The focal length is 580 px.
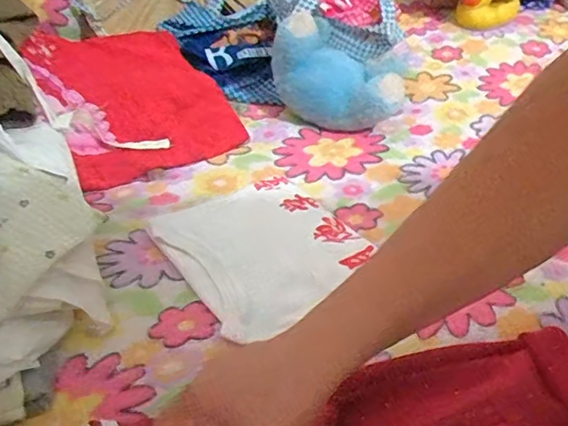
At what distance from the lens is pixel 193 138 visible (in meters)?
0.77

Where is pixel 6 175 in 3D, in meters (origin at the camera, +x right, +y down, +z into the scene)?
(-0.266, -0.036, 0.556)

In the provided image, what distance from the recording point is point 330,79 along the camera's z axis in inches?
31.33

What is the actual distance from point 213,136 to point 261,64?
190 millimetres

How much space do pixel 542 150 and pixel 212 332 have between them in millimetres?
344

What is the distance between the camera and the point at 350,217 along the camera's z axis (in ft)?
2.22

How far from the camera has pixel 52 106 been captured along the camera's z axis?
0.75 metres

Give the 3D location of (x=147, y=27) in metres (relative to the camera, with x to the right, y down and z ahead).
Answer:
(-0.235, -0.319, 0.995)

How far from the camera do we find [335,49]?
32.46 inches

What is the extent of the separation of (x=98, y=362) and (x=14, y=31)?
50.2 cm

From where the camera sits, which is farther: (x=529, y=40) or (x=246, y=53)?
(x=529, y=40)

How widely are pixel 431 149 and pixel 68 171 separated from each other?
465 mm

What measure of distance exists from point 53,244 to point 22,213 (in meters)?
0.04

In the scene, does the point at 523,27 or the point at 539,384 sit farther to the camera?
the point at 523,27

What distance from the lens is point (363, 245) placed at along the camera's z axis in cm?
61.6

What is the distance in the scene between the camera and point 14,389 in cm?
45.7

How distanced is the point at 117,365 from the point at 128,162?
300mm

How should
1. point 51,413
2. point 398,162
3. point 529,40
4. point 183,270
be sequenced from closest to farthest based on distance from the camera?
point 51,413
point 183,270
point 398,162
point 529,40

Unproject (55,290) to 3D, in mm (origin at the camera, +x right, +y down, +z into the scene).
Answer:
(-200, 68, 508)

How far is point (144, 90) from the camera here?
0.85 metres

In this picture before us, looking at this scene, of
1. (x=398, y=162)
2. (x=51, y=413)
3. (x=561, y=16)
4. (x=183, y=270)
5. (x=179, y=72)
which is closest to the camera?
(x=51, y=413)

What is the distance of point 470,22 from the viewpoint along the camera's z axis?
1073 millimetres

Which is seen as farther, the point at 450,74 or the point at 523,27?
the point at 523,27
